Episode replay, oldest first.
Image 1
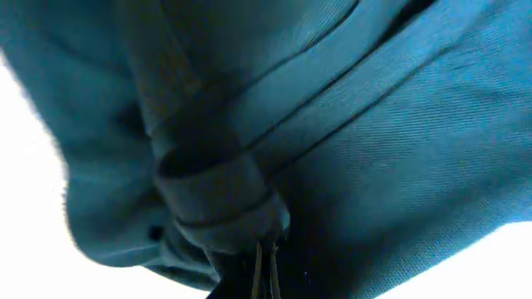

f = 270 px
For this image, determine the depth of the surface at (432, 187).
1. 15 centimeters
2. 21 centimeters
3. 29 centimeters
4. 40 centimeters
1
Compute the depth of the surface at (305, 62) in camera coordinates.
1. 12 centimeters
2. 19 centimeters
1
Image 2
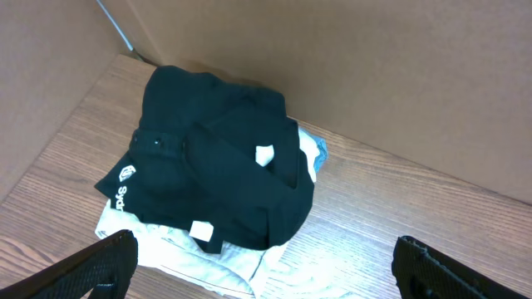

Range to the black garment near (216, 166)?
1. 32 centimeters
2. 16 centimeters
1
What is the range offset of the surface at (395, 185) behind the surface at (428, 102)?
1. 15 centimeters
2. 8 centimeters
1
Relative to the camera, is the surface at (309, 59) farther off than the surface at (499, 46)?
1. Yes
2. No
1
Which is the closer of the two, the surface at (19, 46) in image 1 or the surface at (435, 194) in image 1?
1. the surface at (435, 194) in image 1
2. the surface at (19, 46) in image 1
2
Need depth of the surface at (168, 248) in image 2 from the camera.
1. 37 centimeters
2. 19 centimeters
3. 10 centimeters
1
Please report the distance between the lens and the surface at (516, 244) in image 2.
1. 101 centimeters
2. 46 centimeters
2
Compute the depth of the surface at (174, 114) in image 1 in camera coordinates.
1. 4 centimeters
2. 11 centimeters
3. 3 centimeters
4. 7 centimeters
2
